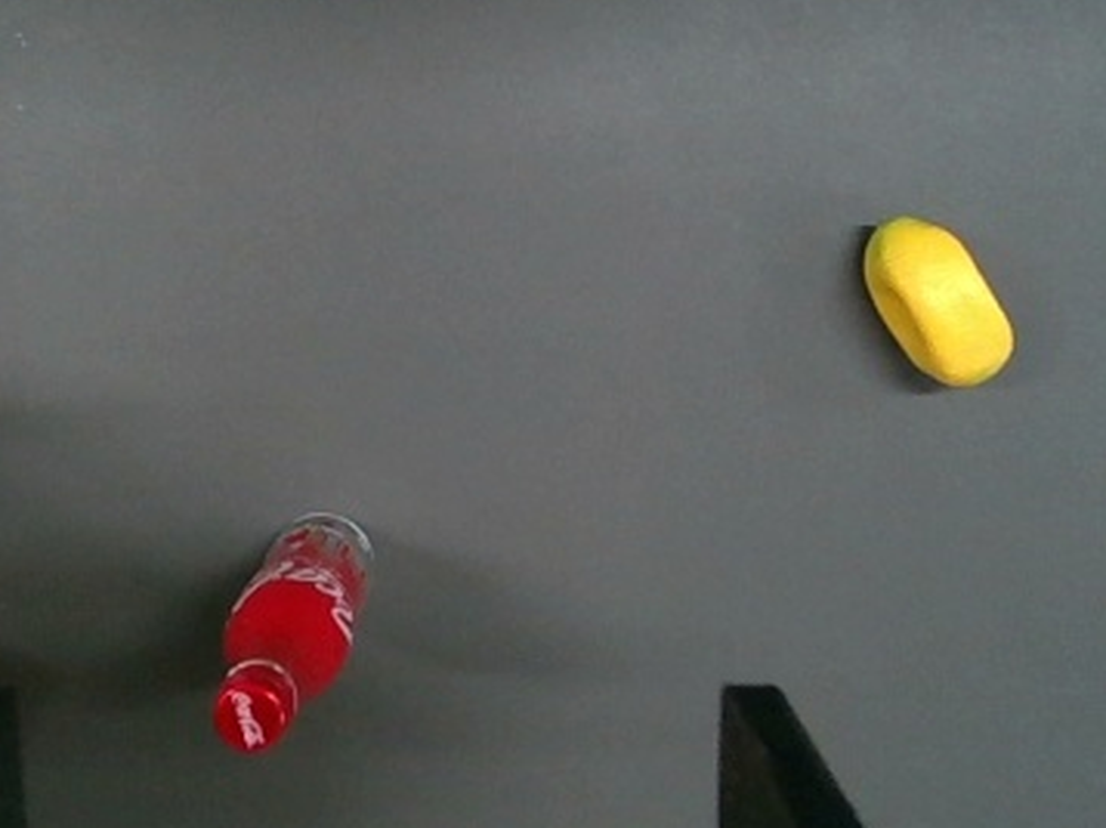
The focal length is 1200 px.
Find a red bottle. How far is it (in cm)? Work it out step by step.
Position in the image: (288, 631)
Edge pixels: (240, 602), (340, 663)
Size in the image = sqrt((340 - 240)^2 + (663 - 602)^2) = 117 px
Physical size ≈ 4.9 cm
Depth = focal length * physical size / size in the image = 1200 * 4.9 / 117 = 50.3 cm
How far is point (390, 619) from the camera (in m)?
0.616
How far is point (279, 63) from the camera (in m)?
0.595
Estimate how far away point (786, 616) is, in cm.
60.7
